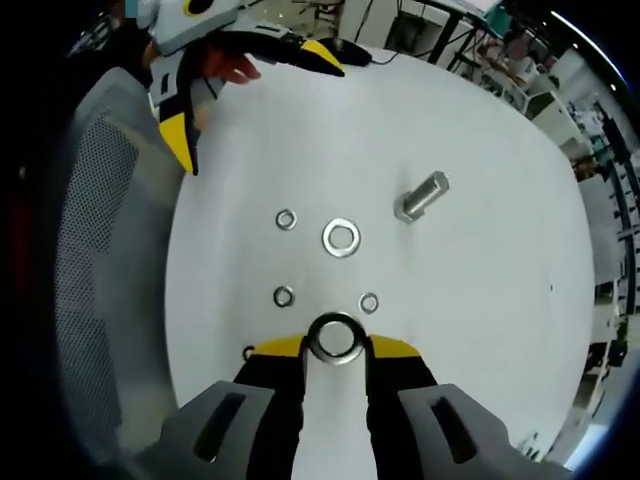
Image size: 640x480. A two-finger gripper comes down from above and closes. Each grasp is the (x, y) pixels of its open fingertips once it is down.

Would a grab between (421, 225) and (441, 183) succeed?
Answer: Yes

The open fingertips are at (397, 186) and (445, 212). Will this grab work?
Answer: Yes

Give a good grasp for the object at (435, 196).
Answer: [[401, 170], [441, 225]]

